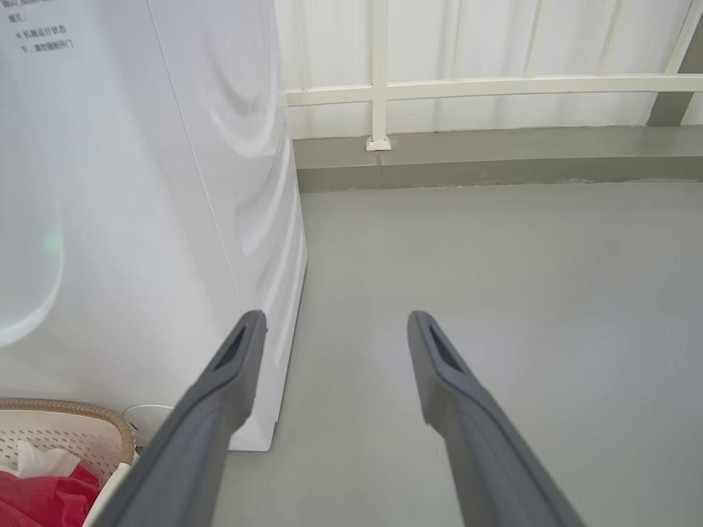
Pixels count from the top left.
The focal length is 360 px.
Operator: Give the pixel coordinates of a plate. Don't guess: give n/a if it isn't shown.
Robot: n/a
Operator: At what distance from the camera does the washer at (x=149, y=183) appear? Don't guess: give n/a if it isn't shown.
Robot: It's roughly 21.6 cm from the lens.
